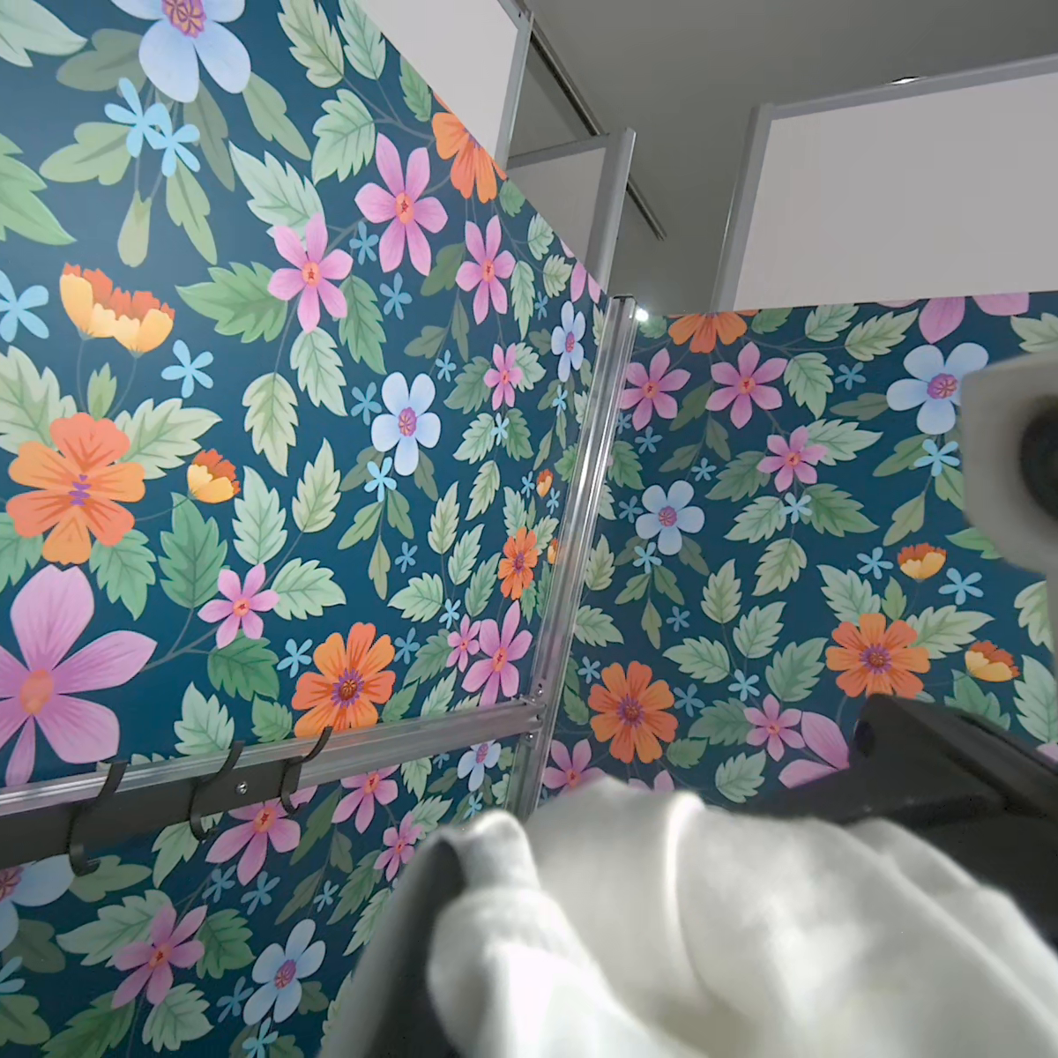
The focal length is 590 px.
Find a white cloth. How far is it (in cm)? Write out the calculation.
Location: (930, 972)
Edges: (437, 919), (1024, 919)
Apparent span = 1024 − 437 = 587 px
True span ≈ 7.8 cm
Depth = focal length × true span ÷ apparent span = 590 × 7.8 ÷ 587 = 7.8 cm
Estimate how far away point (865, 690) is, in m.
0.619
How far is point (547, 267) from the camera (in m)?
0.672
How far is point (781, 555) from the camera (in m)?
0.678
